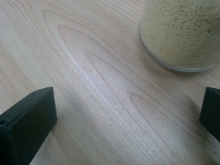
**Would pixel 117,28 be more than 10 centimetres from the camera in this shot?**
Yes

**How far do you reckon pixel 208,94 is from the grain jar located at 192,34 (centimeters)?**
3.6 centimetres

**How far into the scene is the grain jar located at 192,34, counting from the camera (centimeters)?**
8.5 centimetres

